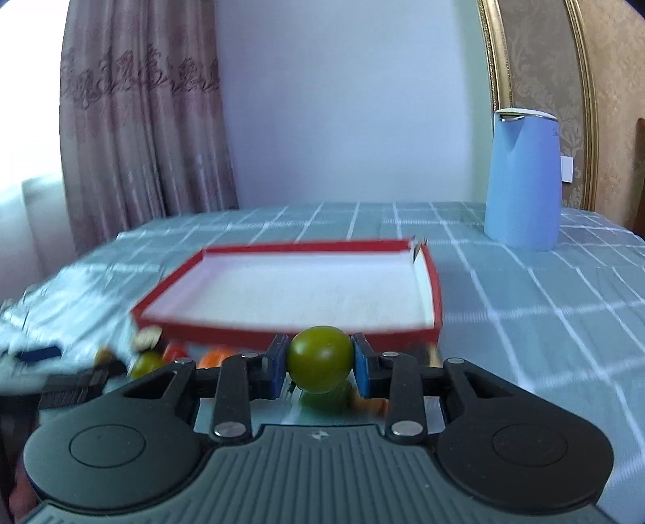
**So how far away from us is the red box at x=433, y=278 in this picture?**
approx. 30.0 cm

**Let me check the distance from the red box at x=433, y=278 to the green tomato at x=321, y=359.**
approx. 22.1 cm

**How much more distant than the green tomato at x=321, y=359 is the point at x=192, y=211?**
approx. 118.2 cm

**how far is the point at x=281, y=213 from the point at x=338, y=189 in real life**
approx. 60.1 cm

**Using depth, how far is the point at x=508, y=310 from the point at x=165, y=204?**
approx. 126.2 cm

